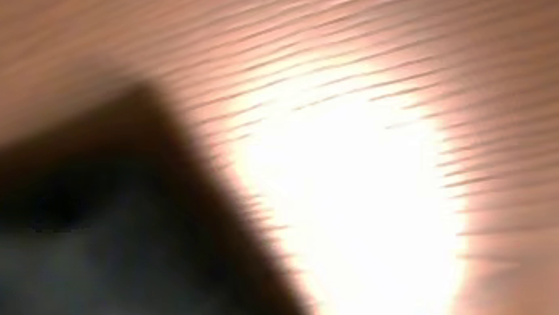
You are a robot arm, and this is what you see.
Say the depth of the spot at pixel (x=500, y=306).

about 22.0 cm

How far does the spot at pixel (x=152, y=267) sit from the spot at pixel (x=500, y=306)?

about 14.7 cm

Length of the straight line joining the spot at pixel (x=252, y=31) and the spot at pixel (x=2, y=194)?

about 14.0 cm

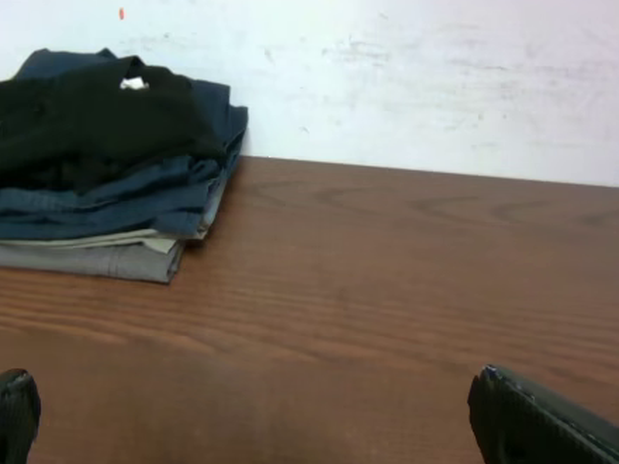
Say the depth of the spot at pixel (x=291, y=138).

about 58.8 cm

How far does the spot at pixel (x=255, y=90) sit from the spot at pixel (x=220, y=65)?

about 5.1 cm

Length of the straight line joining the spot at pixel (x=484, y=75) and the spot at pixel (x=291, y=138)?

about 23.8 cm

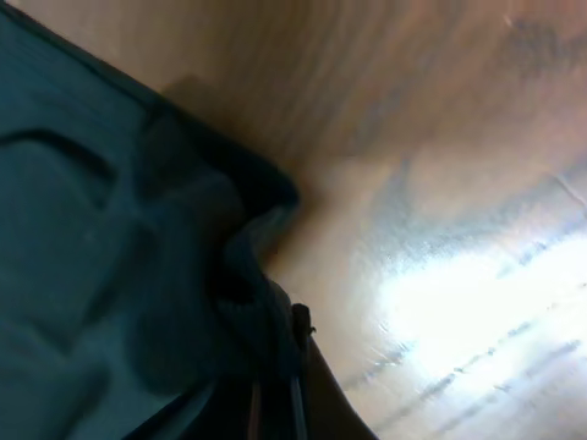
Say the depth of the spot at pixel (x=97, y=307).

about 19.8 cm

How far does the spot at pixel (x=97, y=307) sit from the spot at pixel (x=317, y=160)?

about 13.6 cm

Length of the straight line joining the spot at pixel (x=274, y=263) and the spot at pixel (x=114, y=27)?

about 12.1 cm

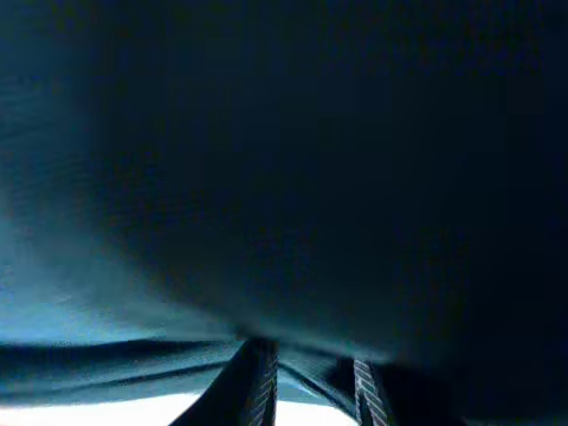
Say the depth of the spot at pixel (x=220, y=347).

about 10.1 cm

How far does the spot at pixel (x=220, y=347) sit from the spot at pixel (x=140, y=352)?

about 2.4 cm

Length of the straight line joining the spot at pixel (x=206, y=107) and the spot at pixel (x=127, y=109)?

about 1.4 cm

